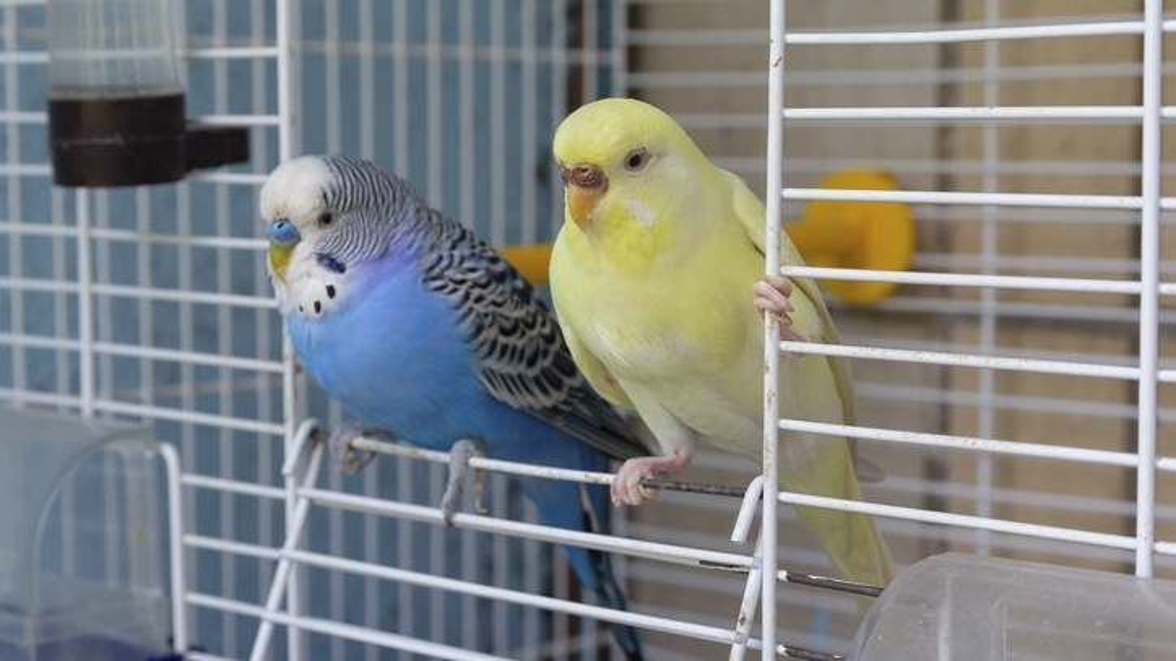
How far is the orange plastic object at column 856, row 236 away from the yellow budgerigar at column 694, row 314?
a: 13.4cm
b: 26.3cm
b
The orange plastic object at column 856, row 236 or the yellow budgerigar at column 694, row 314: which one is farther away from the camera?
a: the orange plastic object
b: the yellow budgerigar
a
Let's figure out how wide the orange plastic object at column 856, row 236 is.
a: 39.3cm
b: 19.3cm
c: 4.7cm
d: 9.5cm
c
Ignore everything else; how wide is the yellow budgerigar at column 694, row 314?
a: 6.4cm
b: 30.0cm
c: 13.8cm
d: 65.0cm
a
